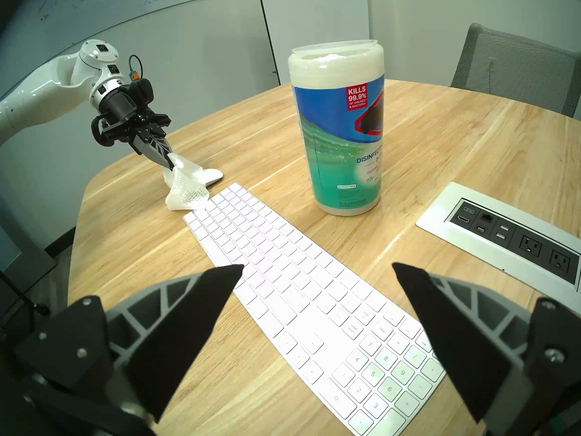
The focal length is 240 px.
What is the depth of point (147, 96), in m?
0.372
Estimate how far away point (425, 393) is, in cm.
18.1
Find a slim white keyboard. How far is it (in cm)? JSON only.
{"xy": [359, 351], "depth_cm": 21.7}
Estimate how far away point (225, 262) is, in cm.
31.9
